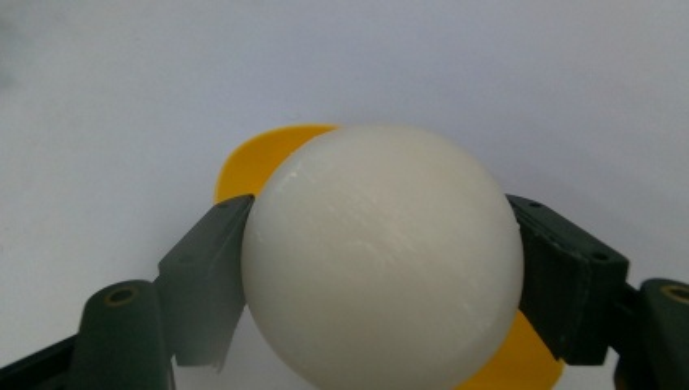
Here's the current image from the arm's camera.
1. From where the camera stands, is the white ball @ (382,254) or the point at (563,151) closer?
1: the point at (563,151)
2: the white ball @ (382,254)
2
2. How far is the point at (572,199) from me, looking through this camera?
1: 10.5 cm
2: 17.0 cm
2
3. How far off is the point at (658,57) from whoever took this picture?
1: 18.9 cm
2: 30.1 cm
3: 11.9 cm
1
